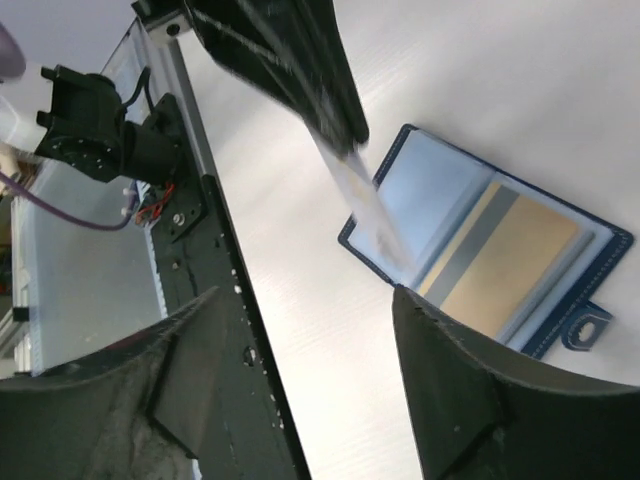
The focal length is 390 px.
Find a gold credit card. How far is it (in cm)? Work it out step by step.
Position in the image: (510, 240)
Opposite edges: (457, 230), (535, 285)
Span in pixels = √((535 − 457)² + (285 − 230)²) = 95 px
Real span ≈ 5.5 cm
Distance = focal length × real span ÷ span in pixels = 390 × 5.5 ÷ 95 = 22.6 cm
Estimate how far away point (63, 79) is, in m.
0.351
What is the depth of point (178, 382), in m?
0.089
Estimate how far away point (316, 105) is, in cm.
13.5
